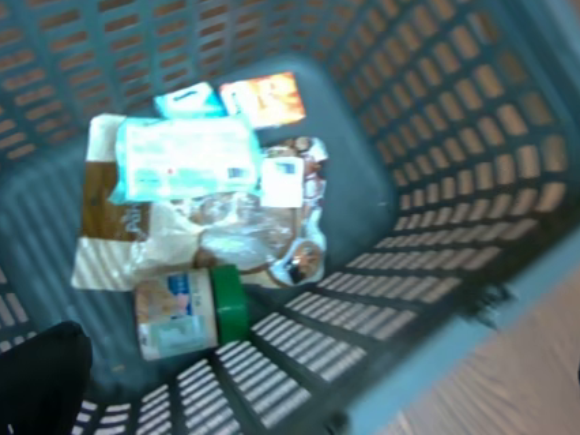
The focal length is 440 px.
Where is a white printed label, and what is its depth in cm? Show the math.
Position in the image: (282, 168)
Endpoints: (281, 206), (283, 157)
Span in the image = sqrt((283 - 281)**2 + (206 - 157)**2) = 49 px
Physical span ~ 4.8 cm
Depth = focal length * physical span / span in the image = 440 * 4.8 / 49 = 43.1 cm
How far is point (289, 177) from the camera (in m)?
0.429
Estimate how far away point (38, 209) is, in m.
0.383
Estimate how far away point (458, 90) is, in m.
0.359
